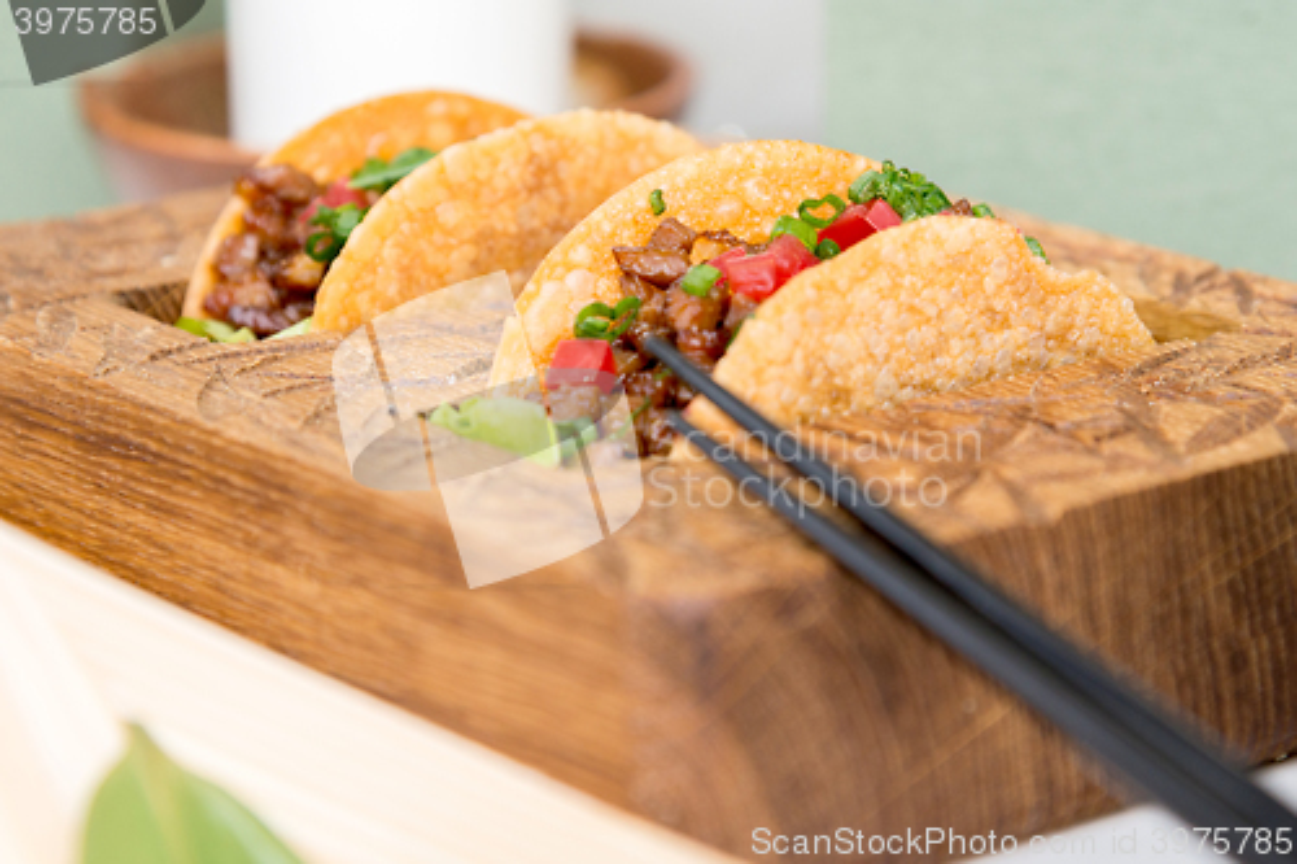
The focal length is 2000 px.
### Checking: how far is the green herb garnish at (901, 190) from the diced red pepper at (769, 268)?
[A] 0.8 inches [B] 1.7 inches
B

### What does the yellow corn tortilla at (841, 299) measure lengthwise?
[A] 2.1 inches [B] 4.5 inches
B

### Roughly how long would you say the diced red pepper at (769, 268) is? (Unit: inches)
0.6 inches

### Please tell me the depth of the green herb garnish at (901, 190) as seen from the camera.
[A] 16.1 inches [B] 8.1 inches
A

